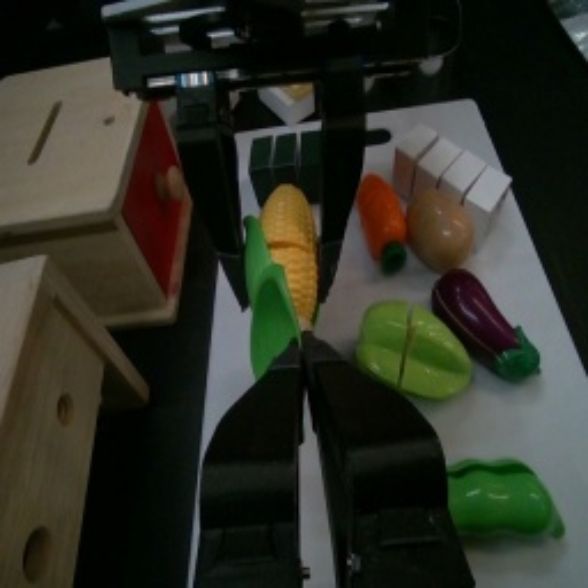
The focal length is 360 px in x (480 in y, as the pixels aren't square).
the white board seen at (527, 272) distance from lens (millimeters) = 262
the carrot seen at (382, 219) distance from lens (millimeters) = 270
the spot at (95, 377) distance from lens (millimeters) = 207
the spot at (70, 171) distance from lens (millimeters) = 246
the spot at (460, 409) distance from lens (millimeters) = 227
